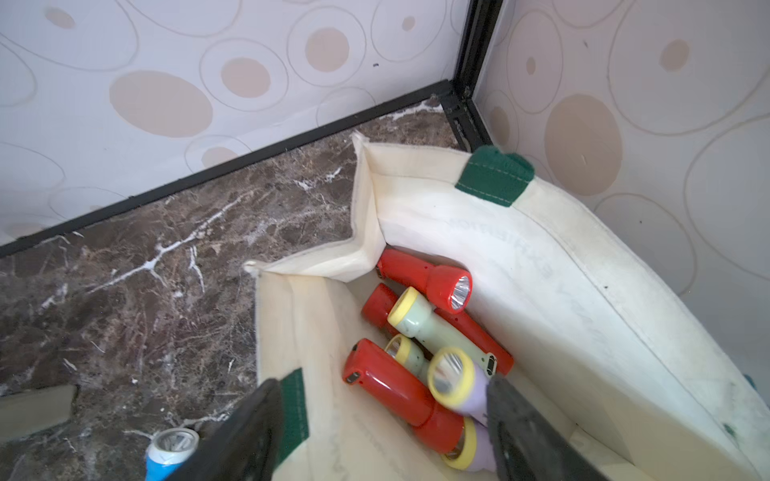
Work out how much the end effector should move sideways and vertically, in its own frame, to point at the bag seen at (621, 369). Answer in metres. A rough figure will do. 0.16 right, 0.07 down
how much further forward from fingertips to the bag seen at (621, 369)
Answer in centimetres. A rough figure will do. 7
